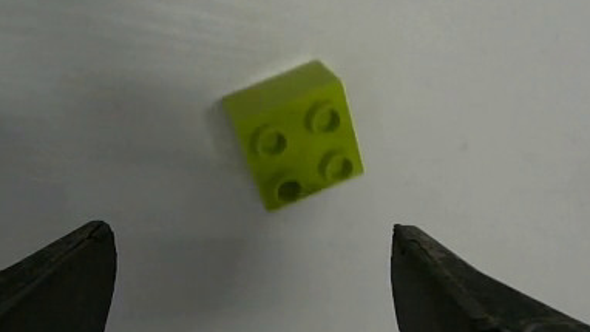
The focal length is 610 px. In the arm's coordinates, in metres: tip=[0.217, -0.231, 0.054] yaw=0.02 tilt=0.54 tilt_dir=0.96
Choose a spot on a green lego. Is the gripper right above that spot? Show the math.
Green lego: at (292, 124)
Where the gripper would land: (208, 163)
Offset right in the picture ≈ 0.019 m
Offset up in the picture ≈ 0.018 m
Picture right, in the arm's axes = (cos(yaw), sin(yaw)) = (cos(0.02), sin(0.02)) = (1.000, 0.020)
Picture up, in the arm's axes = (-sin(yaw), cos(yaw)) = (-0.020, 1.000)
Move = offset right * picture right + offset up * picture up = 0.019 * (1.000, 0.020) + 0.018 * (-0.020, 1.000) = (0.019, 0.018) m
Target = tip + move = (0.217, -0.231) + (0.019, 0.018) = (0.236, -0.213) m
Distance to move = sqrt(0.019^2 + 0.018^2) = 0.026 m
Lined up (within 0.02 m)? 0.026 >= 0.02, so no
